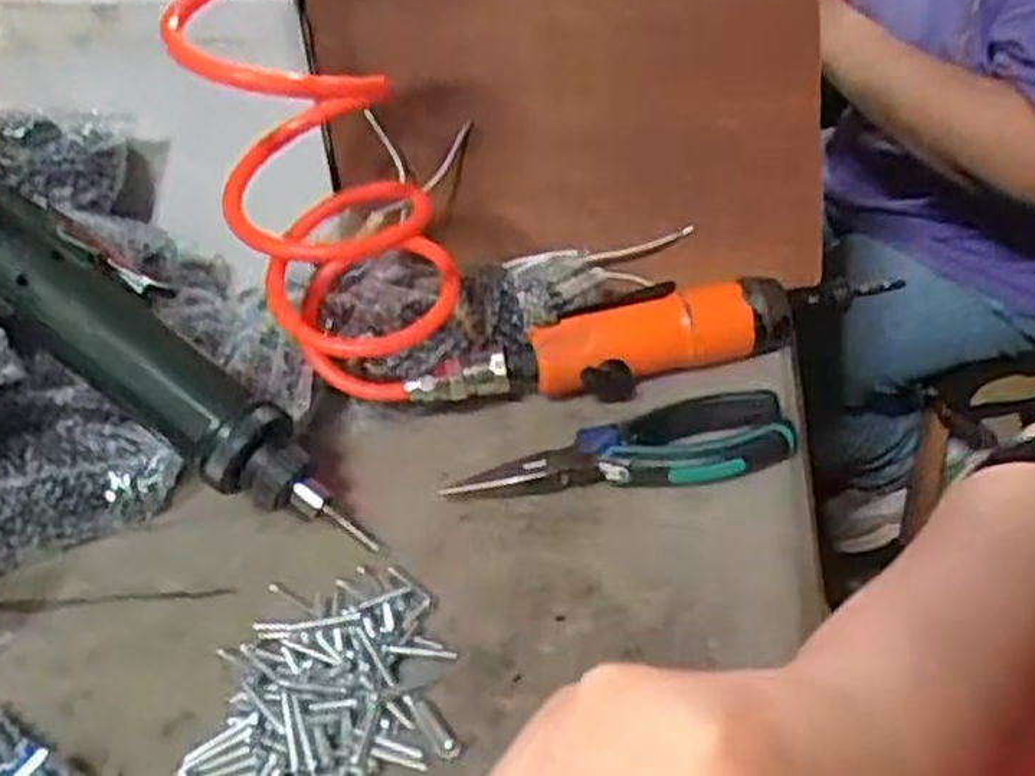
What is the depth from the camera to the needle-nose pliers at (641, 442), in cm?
45.1
